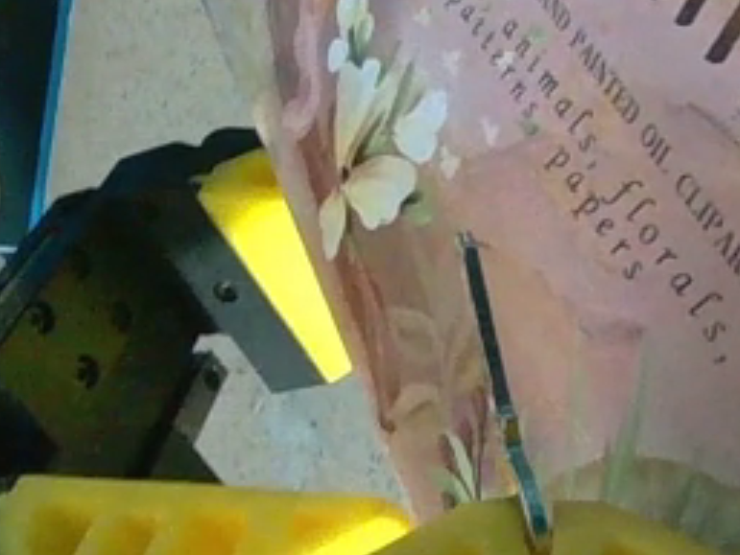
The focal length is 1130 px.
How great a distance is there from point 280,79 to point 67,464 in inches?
3.76

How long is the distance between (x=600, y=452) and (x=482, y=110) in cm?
4.1

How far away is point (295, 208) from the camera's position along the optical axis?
0.17 meters

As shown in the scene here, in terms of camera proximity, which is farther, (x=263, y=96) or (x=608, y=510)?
(x=263, y=96)

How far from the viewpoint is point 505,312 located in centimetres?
12.2

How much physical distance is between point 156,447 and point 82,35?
0.43m

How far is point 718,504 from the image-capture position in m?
0.09

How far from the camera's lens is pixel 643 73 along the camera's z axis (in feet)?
0.34

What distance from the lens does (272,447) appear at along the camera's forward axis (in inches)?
15.14

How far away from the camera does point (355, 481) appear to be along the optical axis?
0.33 meters

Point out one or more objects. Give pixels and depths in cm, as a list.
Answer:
- key (502, 378): 11.9 cm

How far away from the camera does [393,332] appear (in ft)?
0.47

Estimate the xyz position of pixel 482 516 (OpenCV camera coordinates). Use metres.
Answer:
(0.009, 0.018, 0.090)

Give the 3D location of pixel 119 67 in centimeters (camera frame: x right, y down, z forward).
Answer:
(-12.0, -10.4, 56.3)

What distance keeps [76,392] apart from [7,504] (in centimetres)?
4.8

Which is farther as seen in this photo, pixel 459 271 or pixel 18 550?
pixel 18 550

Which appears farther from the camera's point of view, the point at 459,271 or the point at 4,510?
the point at 4,510

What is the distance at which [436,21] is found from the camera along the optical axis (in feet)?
0.45
